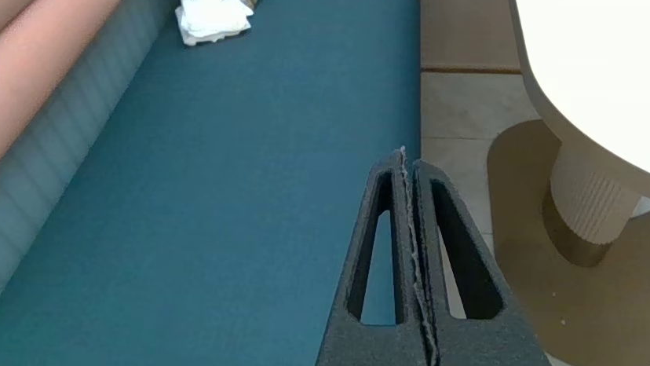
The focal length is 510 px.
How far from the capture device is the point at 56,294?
0.640 m

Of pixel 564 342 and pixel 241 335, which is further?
pixel 564 342

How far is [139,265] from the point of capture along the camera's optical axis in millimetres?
657

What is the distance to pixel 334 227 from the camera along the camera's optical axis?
67.3 cm

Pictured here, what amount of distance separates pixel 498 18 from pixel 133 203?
48.75 inches

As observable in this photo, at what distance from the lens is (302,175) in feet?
2.429

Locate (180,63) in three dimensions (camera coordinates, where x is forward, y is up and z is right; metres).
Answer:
(0.958, 0.219, -0.263)

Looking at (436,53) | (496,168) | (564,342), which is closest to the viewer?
(564,342)

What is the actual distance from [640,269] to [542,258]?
224mm

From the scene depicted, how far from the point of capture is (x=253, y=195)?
721 millimetres

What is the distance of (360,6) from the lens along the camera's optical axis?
104.9 cm

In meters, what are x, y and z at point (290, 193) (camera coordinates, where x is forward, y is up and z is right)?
(0.718, -0.015, -0.048)

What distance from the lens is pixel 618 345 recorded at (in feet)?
3.367

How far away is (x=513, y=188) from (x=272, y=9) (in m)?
0.759

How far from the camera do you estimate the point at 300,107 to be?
2.765 feet

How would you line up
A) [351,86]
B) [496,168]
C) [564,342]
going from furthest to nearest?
[496,168] → [564,342] → [351,86]

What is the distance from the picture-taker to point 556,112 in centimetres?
36.4

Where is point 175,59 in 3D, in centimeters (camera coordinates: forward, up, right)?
(96.8, 22.9, -27.5)

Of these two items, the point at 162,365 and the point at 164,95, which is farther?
the point at 164,95

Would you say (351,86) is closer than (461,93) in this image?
Yes

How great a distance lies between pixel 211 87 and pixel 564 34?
0.622 metres

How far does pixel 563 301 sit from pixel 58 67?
1.052m

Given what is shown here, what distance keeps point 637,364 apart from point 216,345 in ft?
2.935
